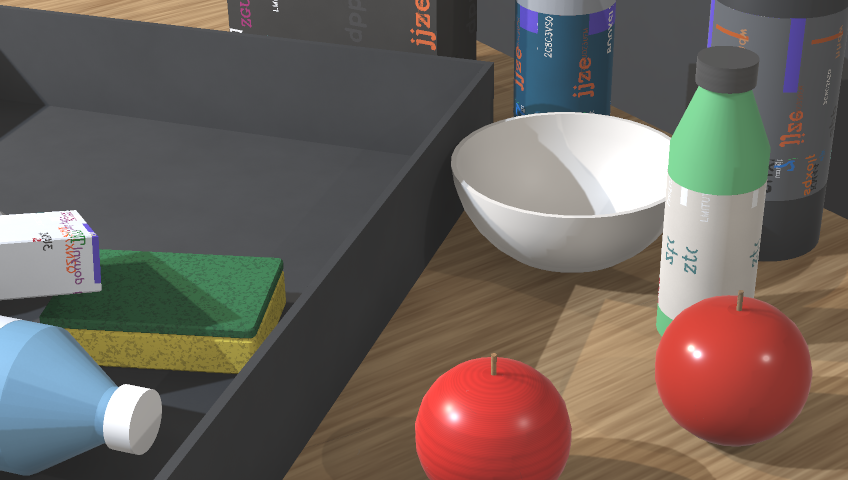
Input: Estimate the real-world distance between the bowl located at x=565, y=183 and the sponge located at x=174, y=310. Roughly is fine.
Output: ~274 mm
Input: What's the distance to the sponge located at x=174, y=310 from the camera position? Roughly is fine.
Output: ~746 mm
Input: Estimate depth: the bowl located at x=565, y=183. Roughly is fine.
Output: ~898 mm
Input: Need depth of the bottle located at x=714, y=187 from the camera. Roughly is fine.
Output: ~715 mm
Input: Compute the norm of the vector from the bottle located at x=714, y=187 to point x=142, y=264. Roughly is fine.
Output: ~309 mm
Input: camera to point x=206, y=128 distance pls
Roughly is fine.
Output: ~1011 mm
